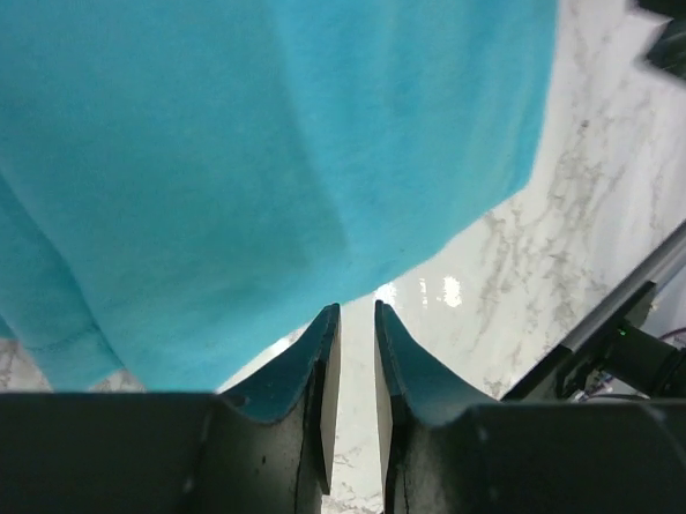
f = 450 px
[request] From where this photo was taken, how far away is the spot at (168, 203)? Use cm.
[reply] 13.6 centimeters from the camera.
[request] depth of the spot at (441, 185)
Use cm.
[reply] Somewhere near 20.4 centimeters.
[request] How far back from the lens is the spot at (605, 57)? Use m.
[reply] Maybe 0.282 meters.
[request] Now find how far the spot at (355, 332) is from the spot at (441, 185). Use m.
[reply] Looks like 0.090 meters.
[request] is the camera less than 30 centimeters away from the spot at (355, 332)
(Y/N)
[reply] Y
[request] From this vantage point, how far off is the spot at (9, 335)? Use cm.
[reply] It's about 13.8 centimeters away.
